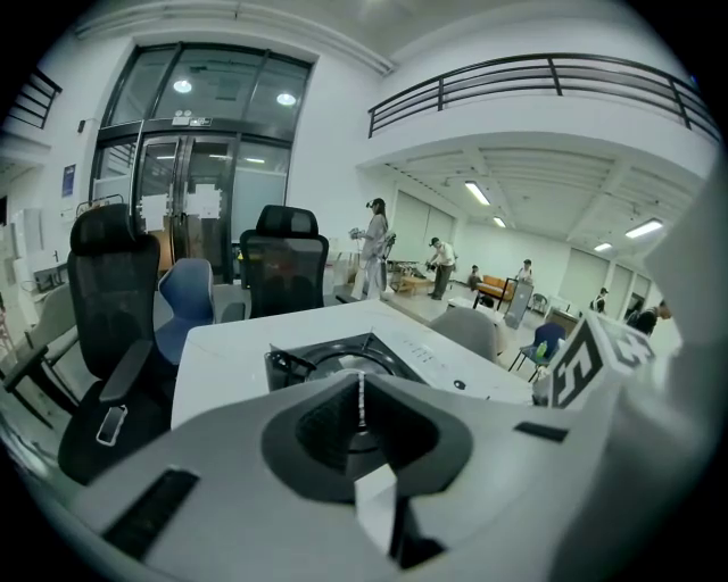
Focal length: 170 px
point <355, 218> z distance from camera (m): 3.2
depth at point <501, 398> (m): 0.3
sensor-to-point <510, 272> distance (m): 4.3
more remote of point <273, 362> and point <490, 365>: point <490, 365>
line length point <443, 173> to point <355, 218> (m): 2.0
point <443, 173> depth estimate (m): 2.9
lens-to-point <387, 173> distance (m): 3.2
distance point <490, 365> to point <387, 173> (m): 4.0
